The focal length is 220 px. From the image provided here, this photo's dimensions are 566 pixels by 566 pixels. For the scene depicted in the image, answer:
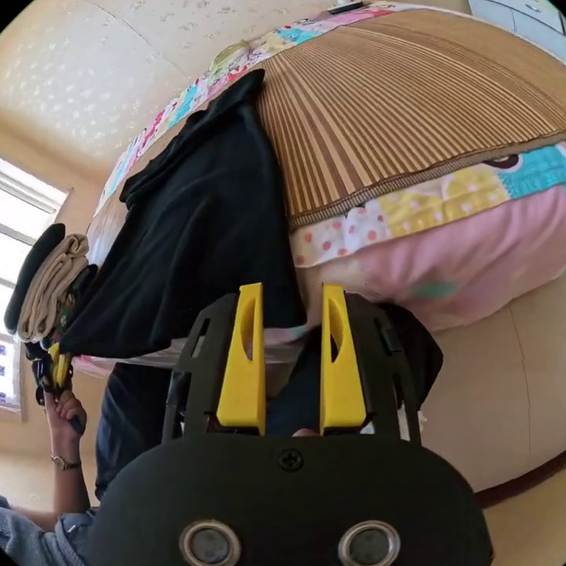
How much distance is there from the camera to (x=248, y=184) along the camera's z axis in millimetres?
254

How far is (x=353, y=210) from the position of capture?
7.29 inches

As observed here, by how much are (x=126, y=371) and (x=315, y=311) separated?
559 millimetres

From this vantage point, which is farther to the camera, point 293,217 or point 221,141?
point 221,141

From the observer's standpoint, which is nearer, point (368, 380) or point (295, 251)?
point (368, 380)

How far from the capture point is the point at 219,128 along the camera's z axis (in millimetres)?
374

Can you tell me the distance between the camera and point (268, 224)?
21.6 centimetres

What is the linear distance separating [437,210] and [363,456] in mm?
180

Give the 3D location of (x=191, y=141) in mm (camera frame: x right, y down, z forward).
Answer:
(-200, -307, 394)

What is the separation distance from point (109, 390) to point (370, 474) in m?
0.668

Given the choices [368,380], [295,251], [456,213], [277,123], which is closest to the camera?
[368,380]

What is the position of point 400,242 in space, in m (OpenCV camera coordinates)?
(0.095, -0.034, 0.160)

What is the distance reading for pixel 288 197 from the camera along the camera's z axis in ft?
0.756

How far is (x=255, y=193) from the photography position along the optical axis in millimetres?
242

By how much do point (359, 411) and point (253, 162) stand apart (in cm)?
29.8

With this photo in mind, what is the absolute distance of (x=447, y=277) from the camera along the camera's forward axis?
0.529 ft

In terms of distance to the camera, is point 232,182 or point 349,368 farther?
point 232,182

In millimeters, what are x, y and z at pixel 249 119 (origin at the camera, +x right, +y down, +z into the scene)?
(-59, -281, 312)

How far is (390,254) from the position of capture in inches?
6.51

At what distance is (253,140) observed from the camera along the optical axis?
11.36 inches

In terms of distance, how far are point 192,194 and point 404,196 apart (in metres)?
0.279

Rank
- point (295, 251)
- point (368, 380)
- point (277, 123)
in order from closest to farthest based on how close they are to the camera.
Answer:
point (368, 380), point (295, 251), point (277, 123)

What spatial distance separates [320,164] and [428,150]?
117mm
